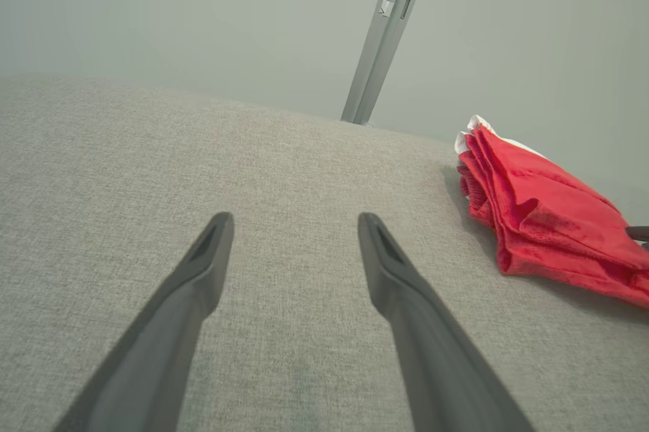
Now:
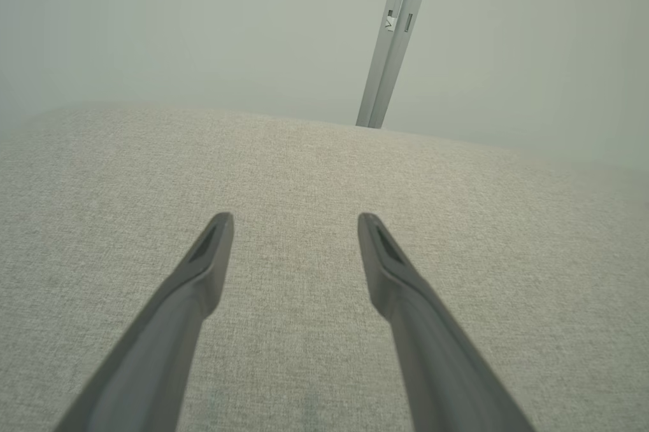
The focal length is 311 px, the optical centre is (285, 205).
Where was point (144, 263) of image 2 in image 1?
[46, 308]
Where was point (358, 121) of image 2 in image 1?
[344, 114]
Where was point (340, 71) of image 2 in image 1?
[328, 57]
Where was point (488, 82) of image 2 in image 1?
[483, 81]
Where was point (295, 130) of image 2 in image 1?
[271, 124]
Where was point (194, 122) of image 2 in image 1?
[150, 107]
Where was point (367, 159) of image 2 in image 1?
[352, 165]
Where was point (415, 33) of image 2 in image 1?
[412, 21]
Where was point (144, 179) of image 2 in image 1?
[70, 181]
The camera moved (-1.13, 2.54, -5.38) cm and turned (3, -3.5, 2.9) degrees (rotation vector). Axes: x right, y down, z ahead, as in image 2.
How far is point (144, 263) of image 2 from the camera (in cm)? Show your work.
Match in image 1: (46, 308)
Lens distortion: too large to triangulate
Estimated depth ≈ 20.6 cm
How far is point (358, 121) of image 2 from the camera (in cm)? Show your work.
Match in image 1: (344, 114)
Lens distortion: small
With the camera's turn undone = (344, 114) rotated by (-3, 3.5, -2.9) degrees = (359, 127)
Parallax in y = 127 - 121 = 6 px, too small to triangulate
Estimated depth ≈ 77.5 cm
